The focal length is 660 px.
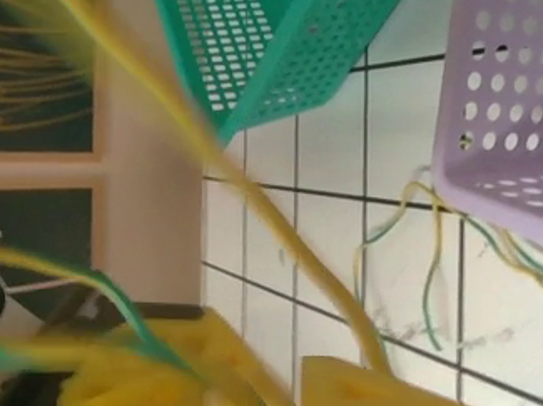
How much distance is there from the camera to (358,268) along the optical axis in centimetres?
52.2

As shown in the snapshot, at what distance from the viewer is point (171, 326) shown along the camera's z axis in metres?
0.19

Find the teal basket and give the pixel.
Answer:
(263, 25)

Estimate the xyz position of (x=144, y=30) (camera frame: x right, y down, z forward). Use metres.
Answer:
(-0.159, -0.215, 0.805)

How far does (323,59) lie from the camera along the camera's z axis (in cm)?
47.0

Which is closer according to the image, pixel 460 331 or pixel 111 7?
pixel 460 331

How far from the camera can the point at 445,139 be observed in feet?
1.05

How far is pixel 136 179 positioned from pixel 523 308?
0.54 meters

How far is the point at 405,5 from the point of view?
0.46 metres

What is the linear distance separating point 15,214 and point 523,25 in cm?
61.3

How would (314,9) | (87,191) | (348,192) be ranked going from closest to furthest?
(314,9), (348,192), (87,191)

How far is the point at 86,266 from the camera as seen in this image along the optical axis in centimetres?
80.2

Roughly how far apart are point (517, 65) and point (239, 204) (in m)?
0.40

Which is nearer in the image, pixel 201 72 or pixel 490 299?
pixel 490 299

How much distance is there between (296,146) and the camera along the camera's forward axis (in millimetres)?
593

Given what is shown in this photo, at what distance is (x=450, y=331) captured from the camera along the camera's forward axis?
1.440 feet

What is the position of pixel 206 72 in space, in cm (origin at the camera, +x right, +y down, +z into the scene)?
(-5.5, -11.0, 54.9)

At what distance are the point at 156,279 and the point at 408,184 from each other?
0.46 meters
